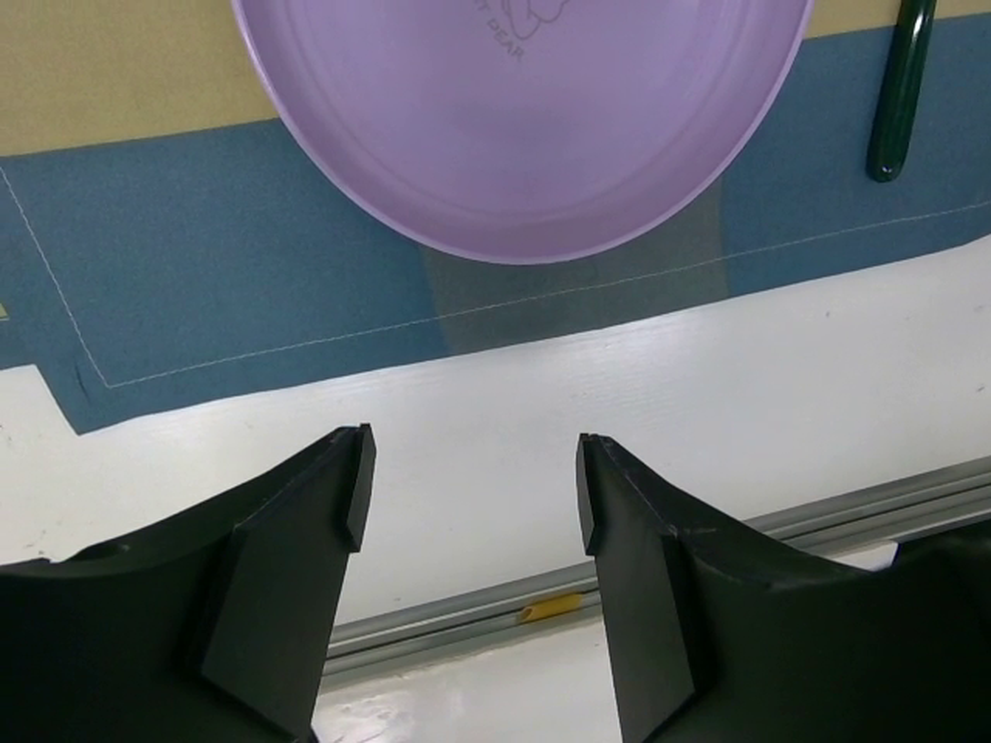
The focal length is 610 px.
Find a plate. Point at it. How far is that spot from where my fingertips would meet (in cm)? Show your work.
Where the fingertips would meet: at (470, 445), depth ≈ 14.9 cm
Plate: at (504, 130), depth ≈ 23.7 cm
Ahead = object depth - fingertip depth = 23.7 - 14.9 = 8.8 cm
Right of the fingertips ≈ 0.9 cm
Down from the fingertips ≈ -11.3 cm
Total distance = sqrt(ahead^2 + right^2 + down^2) = sqrt(8.8^2 + 0.9^2 + (-11.3)^2) = 14.4 cm
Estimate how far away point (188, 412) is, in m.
0.267
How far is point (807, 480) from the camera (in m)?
0.378
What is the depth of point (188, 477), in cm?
28.2
